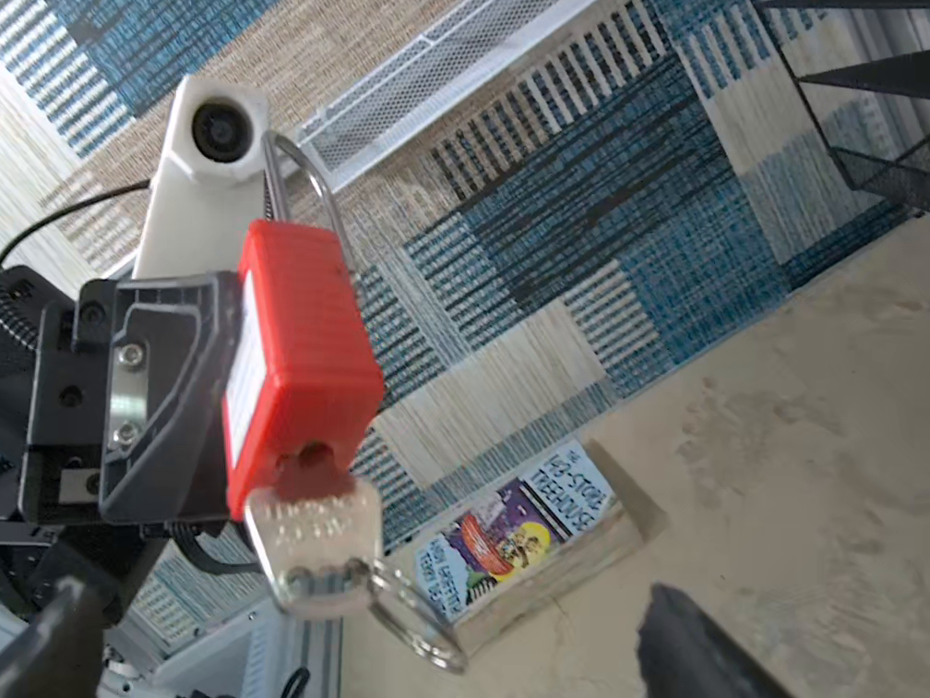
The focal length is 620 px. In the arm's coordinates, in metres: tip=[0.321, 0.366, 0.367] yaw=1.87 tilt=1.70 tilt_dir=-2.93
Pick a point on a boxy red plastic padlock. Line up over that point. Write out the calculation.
Boxy red plastic padlock: at (305, 377)
Spot straight below the gripper: below the picture
Gap right in the picture ≈ 0.009 m
Gap up in the picture ≈ 0.019 m
Picture right, in the arm's axes = (cos(yaw), sin(yaw)) = (cos(1.87), sin(1.87)) = (-0.295, 0.956)
Picture up, in the arm's axes = (-sin(yaw), cos(yaw)) = (-0.956, -0.295)
Move = gap right × picture right + gap up × picture up = 0.009 × (-0.295, 0.956) + 0.019 × (-0.956, -0.295) = (-0.021, 0.003) m
Target = tip + move = (0.321, 0.366) + (-0.021, 0.003) = (0.300, 0.369) m
Length of the move = √((-0.021)² + 0.003²) = 0.021 m
Already lined up (within 0.02 m)? 0.021 ≥ 0.02, so no
